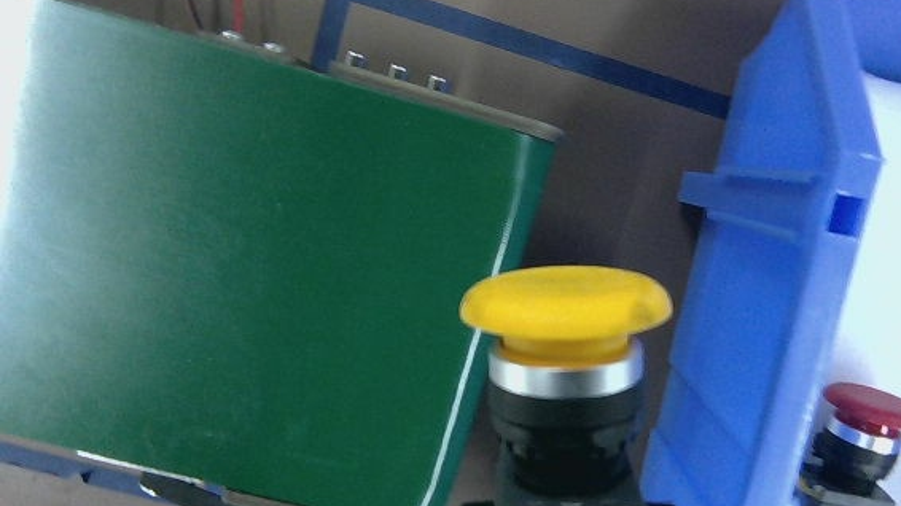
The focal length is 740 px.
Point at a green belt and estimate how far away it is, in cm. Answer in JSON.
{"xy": [239, 249], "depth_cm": 25.3}
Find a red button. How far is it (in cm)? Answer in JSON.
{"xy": [860, 433], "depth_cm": 29.0}
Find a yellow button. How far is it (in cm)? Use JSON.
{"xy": [567, 307], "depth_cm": 13.8}
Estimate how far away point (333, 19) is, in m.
0.307
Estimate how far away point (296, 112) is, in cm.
24.5
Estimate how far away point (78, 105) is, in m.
0.241
